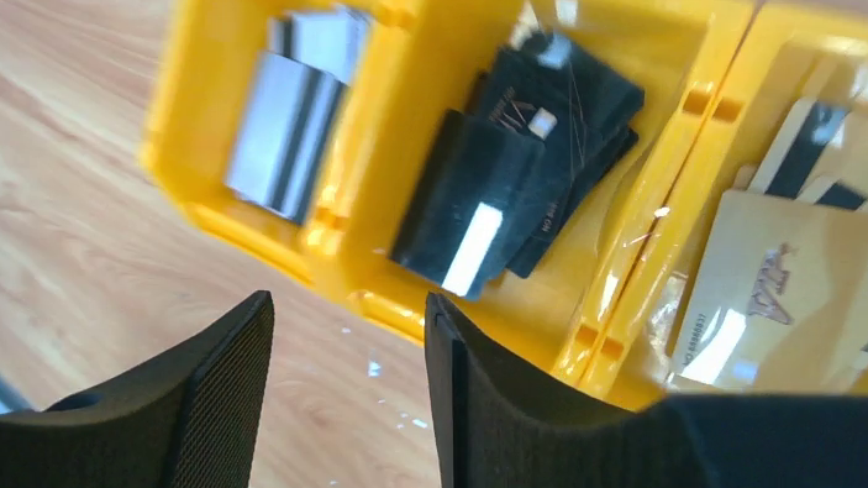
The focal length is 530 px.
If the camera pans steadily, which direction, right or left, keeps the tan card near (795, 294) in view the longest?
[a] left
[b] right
b

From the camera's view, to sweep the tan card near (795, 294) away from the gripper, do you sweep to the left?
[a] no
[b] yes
a

